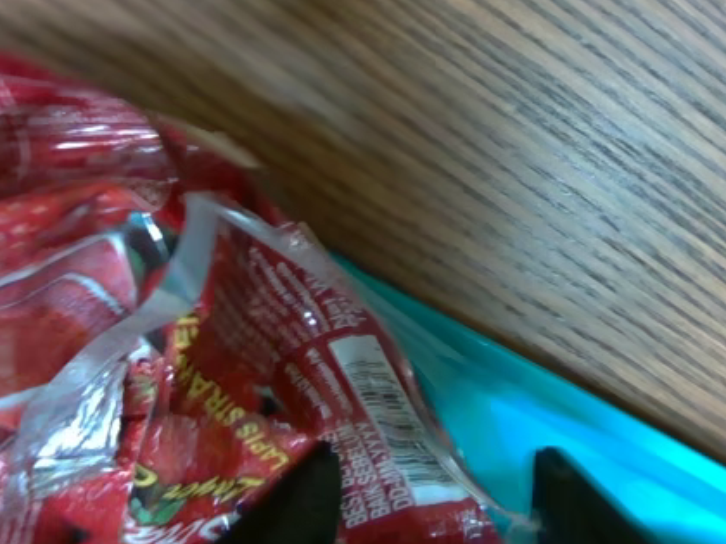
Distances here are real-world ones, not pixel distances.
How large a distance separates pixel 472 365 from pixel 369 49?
0.211ft

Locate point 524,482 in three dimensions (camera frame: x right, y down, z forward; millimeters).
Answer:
(35, 46, 119)

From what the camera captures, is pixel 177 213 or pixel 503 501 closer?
pixel 177 213

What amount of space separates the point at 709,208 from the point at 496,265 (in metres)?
0.044

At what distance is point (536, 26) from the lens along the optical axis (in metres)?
0.099

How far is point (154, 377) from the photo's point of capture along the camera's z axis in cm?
8.9

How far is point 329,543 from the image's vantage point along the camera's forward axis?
0.083 meters

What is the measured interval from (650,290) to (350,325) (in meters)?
0.064

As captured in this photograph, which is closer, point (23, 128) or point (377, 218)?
point (23, 128)

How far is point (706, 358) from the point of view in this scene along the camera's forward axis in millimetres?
112

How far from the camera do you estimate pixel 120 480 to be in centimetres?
9.5

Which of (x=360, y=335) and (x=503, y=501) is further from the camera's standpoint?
(x=503, y=501)

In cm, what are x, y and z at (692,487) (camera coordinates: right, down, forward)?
(7.3, 4.8, 11.6)

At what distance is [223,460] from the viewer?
0.305 feet

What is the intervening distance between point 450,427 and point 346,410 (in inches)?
1.36

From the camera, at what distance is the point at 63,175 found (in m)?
0.086

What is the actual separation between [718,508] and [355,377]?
9.2 cm

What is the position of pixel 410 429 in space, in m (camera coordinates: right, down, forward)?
(0.008, 0.026, 0.092)

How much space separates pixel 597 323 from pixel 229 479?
0.076 metres

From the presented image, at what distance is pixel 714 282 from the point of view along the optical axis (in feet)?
0.353

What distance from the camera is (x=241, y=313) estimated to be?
8.9 cm
